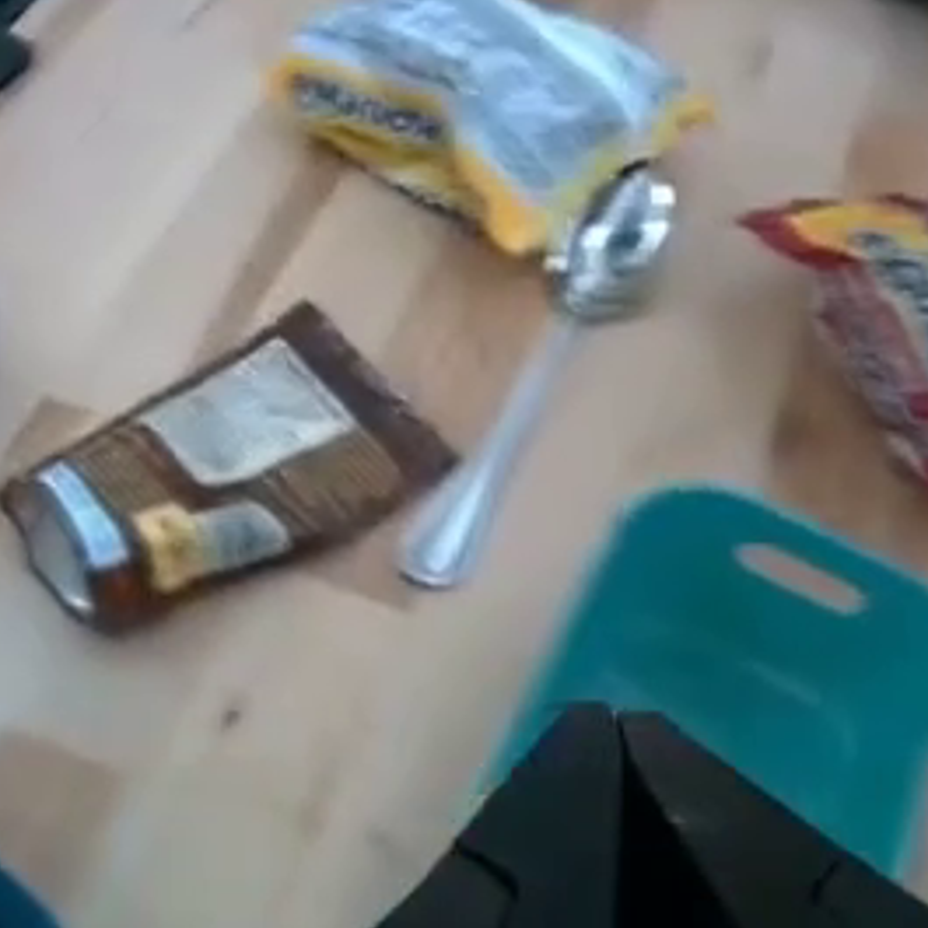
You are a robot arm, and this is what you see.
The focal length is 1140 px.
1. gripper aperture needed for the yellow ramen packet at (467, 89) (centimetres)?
approximately 7.8 cm
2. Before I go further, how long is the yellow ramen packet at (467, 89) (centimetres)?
approximately 11.5 cm
